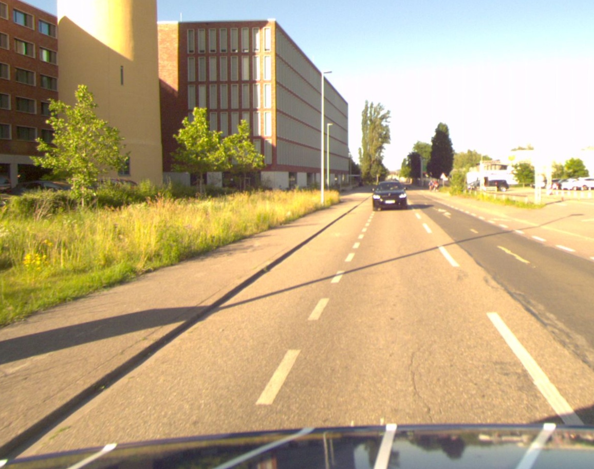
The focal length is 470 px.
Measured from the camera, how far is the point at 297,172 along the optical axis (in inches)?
2705

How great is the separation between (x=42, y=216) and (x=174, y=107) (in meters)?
45.2

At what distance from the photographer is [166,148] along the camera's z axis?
61455mm

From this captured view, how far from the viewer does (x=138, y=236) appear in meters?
10.9

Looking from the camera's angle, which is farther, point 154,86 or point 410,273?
point 154,86

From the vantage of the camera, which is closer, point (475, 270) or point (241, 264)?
point (475, 270)

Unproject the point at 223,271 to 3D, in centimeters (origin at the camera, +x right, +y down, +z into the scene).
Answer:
(-127, 68, 941)

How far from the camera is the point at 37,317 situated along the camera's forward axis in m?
6.56

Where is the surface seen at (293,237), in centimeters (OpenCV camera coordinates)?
(2, 7, 1492)

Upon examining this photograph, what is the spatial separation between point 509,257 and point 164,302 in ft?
21.5

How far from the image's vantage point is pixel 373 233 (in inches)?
608

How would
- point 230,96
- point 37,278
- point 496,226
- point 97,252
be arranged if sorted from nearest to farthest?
point 37,278 < point 97,252 < point 496,226 < point 230,96

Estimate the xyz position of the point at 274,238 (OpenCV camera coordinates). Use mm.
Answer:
(-526, 97, 14682)

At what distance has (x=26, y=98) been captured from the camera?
182 feet

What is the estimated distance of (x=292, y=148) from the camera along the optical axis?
64299 mm

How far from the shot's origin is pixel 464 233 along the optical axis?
43.7 feet

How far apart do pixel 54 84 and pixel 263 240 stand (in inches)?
2128

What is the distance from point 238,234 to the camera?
15290mm

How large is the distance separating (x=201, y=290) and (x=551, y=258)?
6.79m

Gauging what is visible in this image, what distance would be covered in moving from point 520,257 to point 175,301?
6.53 m

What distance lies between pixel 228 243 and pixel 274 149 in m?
46.3

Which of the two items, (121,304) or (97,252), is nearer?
(121,304)

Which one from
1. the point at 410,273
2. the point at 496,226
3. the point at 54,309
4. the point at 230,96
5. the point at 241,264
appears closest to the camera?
the point at 54,309
